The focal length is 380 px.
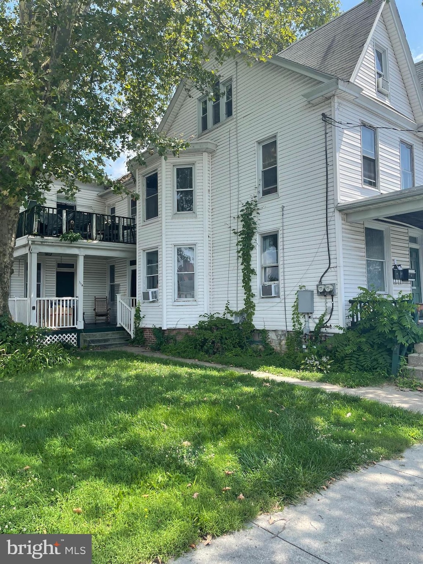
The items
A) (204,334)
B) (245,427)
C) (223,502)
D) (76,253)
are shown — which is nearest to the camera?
(223,502)

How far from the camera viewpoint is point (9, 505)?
115 inches

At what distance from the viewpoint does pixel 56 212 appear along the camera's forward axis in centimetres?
1509

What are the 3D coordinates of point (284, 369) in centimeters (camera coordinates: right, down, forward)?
(173, 208, 906)

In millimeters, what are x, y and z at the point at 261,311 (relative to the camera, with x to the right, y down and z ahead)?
(1499, 888, 11422)

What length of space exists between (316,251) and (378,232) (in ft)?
7.21

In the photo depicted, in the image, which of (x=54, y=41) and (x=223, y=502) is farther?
(x=54, y=41)

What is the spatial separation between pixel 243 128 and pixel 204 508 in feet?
38.5

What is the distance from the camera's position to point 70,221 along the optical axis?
14570mm

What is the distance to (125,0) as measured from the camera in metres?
11.2

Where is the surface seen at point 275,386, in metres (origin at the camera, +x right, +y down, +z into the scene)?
(1.17, 1.92, 7.04)

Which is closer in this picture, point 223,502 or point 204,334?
point 223,502

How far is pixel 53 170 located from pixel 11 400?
25.4 feet

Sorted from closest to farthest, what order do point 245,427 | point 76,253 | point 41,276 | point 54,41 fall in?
point 245,427 → point 54,41 → point 76,253 → point 41,276

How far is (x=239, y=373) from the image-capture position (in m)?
8.54

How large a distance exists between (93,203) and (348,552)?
769 inches

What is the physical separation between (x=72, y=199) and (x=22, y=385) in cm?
728

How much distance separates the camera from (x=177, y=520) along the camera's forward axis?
8.94 ft

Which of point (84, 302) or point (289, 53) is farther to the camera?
point (84, 302)

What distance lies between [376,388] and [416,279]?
6.58 meters

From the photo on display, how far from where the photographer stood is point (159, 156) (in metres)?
13.3

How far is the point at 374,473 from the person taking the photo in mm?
3617

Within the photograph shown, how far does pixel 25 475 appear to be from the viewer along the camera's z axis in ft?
11.2
